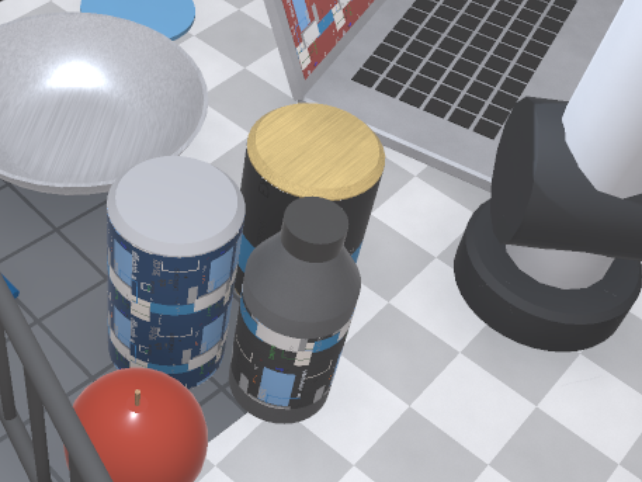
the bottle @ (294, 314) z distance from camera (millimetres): 455
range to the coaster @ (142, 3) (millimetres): 753
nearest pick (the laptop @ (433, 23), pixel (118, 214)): pixel (118, 214)
